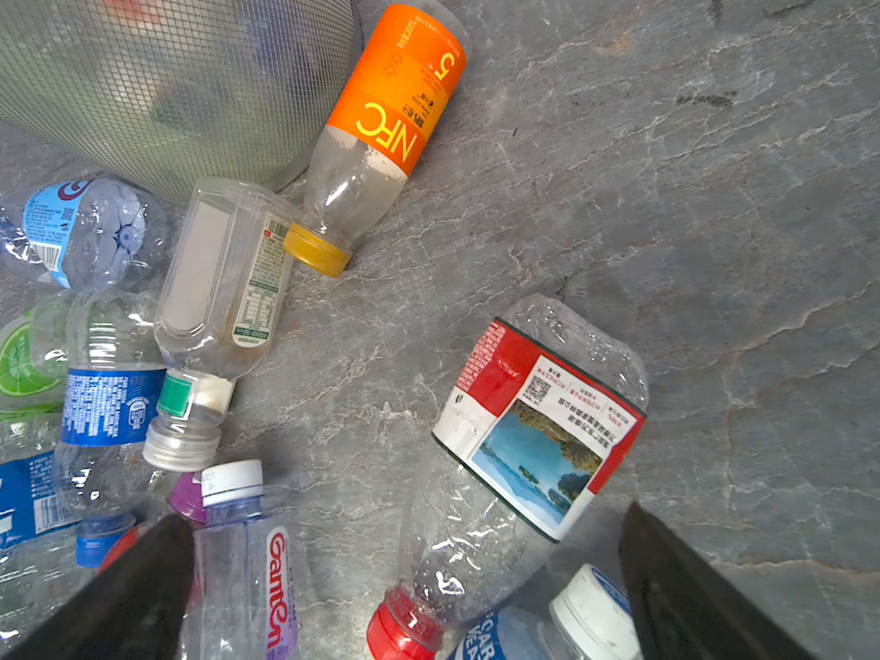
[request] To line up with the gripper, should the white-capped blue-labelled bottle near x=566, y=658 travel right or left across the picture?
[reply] left
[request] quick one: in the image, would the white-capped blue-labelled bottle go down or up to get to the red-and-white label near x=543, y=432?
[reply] up
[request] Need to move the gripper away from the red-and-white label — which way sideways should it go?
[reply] left
